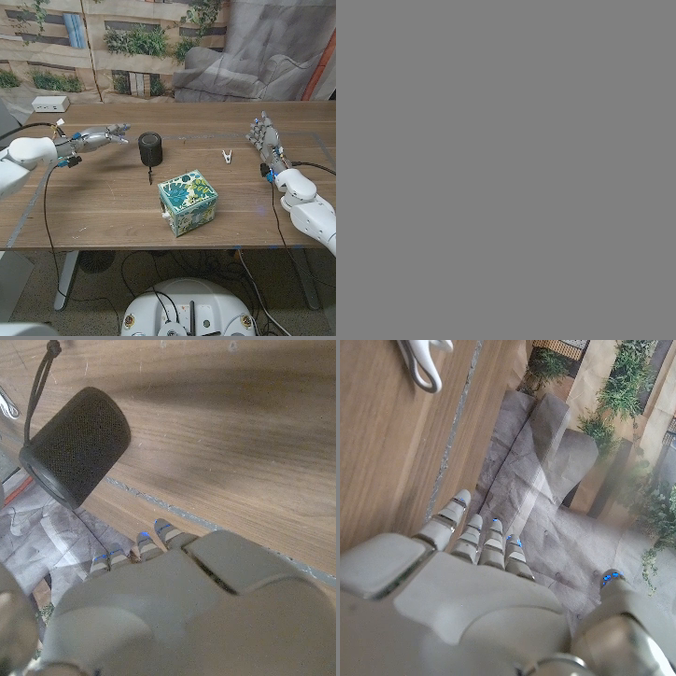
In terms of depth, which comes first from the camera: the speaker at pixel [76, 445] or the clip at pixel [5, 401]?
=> The nearer one is the speaker.
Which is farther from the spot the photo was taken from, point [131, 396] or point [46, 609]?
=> Probably point [46, 609].
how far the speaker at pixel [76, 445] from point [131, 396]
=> Best guess: 67 mm.
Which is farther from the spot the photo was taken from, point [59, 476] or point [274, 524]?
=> Probably point [274, 524].
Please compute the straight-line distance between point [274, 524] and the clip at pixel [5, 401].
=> Straight line: 466 mm.
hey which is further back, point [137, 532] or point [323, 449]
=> Point [137, 532] is the more distant one.
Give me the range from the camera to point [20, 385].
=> Depth: 288 mm.
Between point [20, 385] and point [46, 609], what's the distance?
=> Approximately 485 mm.
